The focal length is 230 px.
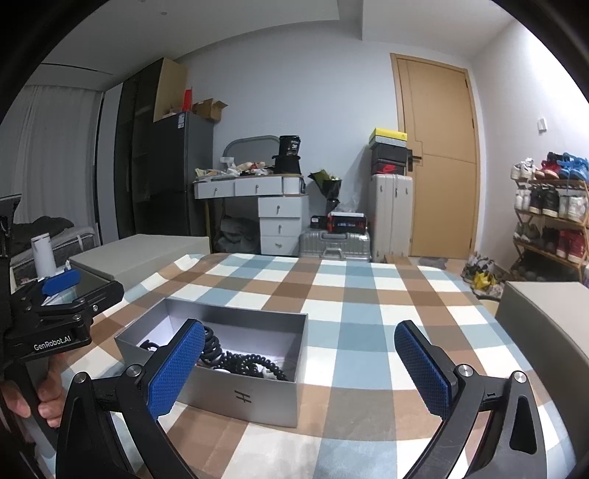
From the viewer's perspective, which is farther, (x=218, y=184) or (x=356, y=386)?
(x=218, y=184)

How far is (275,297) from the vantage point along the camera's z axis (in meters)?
0.395

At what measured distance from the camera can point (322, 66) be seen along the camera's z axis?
167.3 cm

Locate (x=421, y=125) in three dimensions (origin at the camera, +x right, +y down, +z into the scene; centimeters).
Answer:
(115.0, -123.8, 168.5)

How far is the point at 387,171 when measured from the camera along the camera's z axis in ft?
5.076

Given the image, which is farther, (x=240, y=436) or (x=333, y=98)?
(x=333, y=98)

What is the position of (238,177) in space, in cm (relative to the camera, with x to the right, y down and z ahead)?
(-49.7, -62.1, 169.3)

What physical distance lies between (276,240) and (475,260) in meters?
1.776

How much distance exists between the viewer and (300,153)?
1.978m

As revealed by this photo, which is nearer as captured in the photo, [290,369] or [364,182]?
[290,369]

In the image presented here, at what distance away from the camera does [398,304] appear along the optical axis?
1.177ft

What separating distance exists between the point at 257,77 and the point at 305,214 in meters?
1.597

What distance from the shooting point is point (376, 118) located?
1750 mm

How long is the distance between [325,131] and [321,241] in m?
1.143

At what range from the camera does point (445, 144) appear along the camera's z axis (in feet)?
5.523

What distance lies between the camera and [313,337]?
0.285m

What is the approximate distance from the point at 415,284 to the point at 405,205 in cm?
122.6
